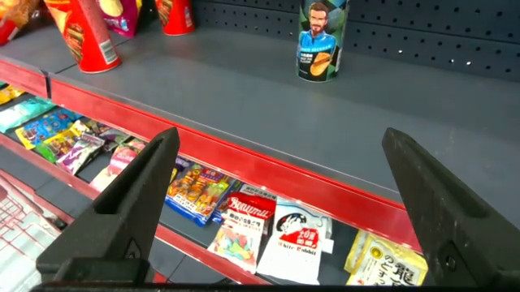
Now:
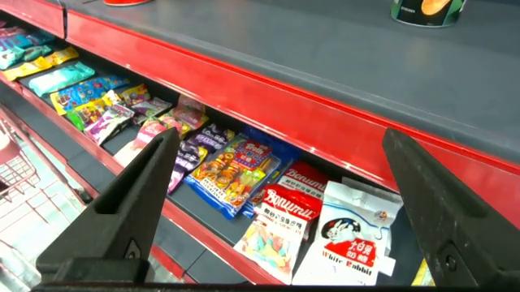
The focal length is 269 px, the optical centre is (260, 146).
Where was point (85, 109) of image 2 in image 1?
[54, 142]
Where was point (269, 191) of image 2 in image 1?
[232, 198]
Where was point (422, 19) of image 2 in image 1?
[312, 78]
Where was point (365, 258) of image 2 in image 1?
[310, 242]
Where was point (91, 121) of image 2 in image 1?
[62, 152]
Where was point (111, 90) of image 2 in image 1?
[78, 120]
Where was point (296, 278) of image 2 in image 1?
[259, 266]
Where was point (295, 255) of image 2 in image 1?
[257, 248]
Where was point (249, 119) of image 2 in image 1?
[201, 161]
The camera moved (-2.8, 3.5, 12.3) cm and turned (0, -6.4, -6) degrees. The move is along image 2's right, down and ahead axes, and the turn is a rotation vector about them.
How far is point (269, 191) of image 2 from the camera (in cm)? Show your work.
In image 1: (232, 198)
Lens distortion: small
Corrected for the turn = (232, 198) rotated by (0, 6.4, 6) degrees = (257, 196)
Parallax in x = 257 - 269 = -12 px
Pixels from centre = 257 - 260 = -3 px
Depth = (focal length * move right - pixels from centre * move ahead) / parallax = (269 * (-2.8) - (-3) * 12.3) / (-12) = (-753.2 - (-36.9)) / (-12) = -716.3 / (-12) = 59.7 cm
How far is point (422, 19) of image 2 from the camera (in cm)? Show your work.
In image 1: (312, 78)
Lens distortion: small
Corrected for the turn = (312, 78) rotated by (0, 6.4, 6) degrees = (351, 84)
Parallax in x = 351 - 422 = -71 px
Pixels from centre = 351 - 260 = 91 px
Depth = (focal length * move right - pixels from centre * move ahead) / parallax = (269 * (-2.8) - 91 * 12.3) / (-71) = (-753.2 - 1119.3) / (-71) = -1872.5 / (-71) = 26.4 cm
